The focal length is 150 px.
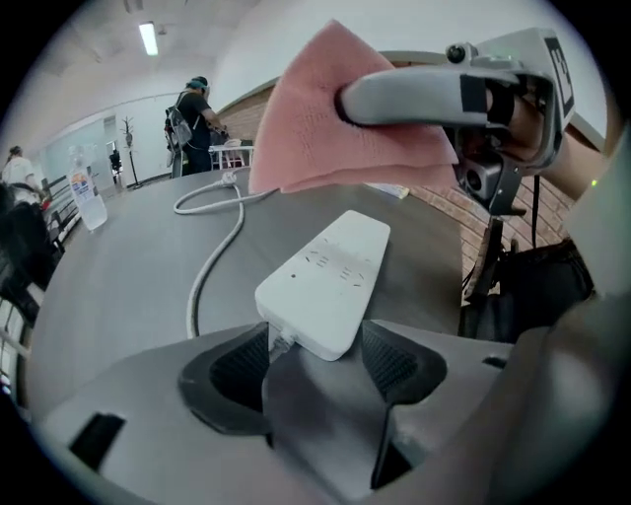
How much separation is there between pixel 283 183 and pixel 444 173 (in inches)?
5.45

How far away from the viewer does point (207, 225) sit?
0.215 meters

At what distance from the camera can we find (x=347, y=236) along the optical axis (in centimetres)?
19.4

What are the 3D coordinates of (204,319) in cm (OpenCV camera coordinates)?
(-10.1, 6.3, 11.0)

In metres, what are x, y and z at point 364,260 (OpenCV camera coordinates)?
(0.054, 0.012, 0.160)

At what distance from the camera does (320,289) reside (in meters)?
0.122

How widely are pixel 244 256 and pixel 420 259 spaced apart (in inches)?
10.91

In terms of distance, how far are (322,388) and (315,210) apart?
0.291 metres

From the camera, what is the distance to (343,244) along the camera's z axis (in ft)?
0.585

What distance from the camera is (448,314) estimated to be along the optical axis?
5.70 inches

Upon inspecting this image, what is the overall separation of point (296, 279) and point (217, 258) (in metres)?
0.115

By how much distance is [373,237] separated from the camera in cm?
20.4

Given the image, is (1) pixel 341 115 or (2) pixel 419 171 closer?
(1) pixel 341 115

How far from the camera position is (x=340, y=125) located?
83 mm

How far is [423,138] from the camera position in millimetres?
85

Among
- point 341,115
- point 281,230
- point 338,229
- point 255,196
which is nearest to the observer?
point 341,115

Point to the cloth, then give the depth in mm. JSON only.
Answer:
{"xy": [335, 129], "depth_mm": 84}

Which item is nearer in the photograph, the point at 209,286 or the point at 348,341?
the point at 348,341
